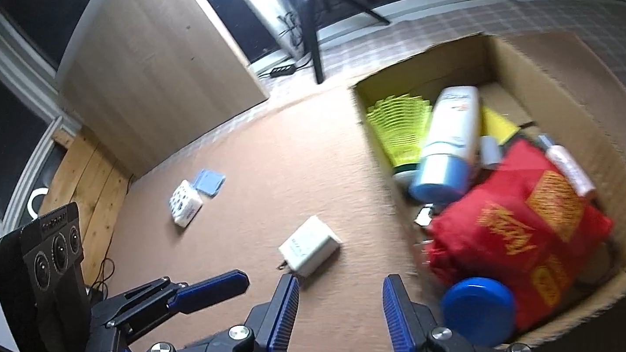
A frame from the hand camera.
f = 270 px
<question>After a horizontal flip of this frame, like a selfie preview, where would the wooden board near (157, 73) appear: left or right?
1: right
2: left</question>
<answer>1</answer>
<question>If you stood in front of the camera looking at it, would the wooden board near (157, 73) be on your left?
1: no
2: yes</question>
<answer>1</answer>
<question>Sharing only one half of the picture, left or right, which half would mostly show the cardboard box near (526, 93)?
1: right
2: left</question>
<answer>1</answer>
